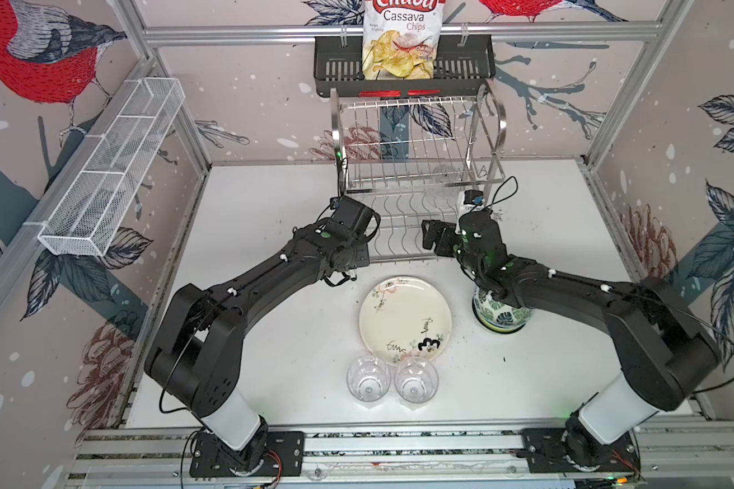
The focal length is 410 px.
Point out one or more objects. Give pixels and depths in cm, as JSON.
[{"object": "Chuba cassava chips bag", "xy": [404, 4], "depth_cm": 84.1}]
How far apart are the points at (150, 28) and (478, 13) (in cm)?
76.3
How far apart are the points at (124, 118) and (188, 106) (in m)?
0.289
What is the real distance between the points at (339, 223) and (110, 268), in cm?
53.6
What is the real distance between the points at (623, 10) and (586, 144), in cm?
40.8
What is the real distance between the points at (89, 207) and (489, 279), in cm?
72.0
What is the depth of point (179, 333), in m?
0.460
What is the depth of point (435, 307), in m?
0.894
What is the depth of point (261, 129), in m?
1.167
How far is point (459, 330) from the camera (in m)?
0.897
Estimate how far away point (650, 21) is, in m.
0.949
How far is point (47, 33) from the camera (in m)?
0.715
